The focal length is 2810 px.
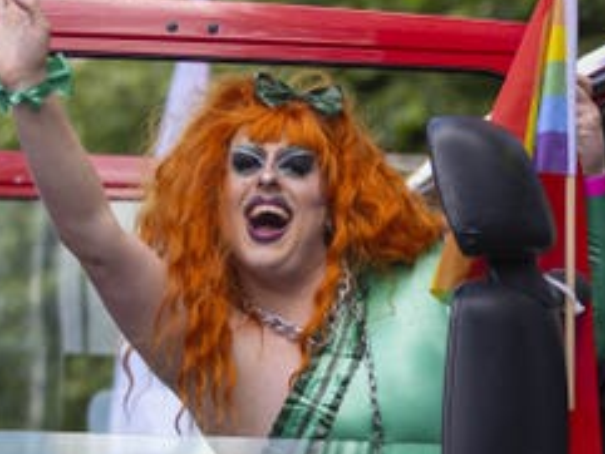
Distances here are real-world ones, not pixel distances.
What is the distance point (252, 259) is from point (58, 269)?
1.11m

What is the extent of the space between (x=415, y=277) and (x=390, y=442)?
34cm

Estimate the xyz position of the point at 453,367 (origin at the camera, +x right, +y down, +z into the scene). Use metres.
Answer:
(0.20, 0.18, 3.67)

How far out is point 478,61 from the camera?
4598 millimetres

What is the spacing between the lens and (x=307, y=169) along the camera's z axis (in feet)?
15.0

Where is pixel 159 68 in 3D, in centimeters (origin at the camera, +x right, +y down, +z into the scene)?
(-24, -27, 480)

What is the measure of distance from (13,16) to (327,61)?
1.81 ft

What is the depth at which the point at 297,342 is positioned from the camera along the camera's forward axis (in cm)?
443

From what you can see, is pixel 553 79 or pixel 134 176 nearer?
pixel 553 79

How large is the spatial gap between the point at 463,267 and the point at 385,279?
408mm

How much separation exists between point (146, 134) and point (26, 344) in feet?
2.57

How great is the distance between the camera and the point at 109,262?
442cm

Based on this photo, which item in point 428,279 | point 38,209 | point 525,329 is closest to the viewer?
point 525,329

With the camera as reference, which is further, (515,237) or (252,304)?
(252,304)

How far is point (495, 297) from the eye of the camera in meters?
3.64

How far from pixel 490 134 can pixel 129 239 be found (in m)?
0.91

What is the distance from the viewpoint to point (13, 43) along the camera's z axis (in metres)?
4.27

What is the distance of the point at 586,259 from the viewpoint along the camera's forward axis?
419 cm

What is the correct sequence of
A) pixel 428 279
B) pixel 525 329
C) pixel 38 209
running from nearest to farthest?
pixel 525 329 < pixel 428 279 < pixel 38 209

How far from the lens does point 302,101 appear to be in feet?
15.0

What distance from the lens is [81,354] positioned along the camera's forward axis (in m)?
5.89

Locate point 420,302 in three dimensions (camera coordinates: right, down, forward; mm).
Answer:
(184, 117, 4381)

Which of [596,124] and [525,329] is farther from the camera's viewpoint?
[596,124]
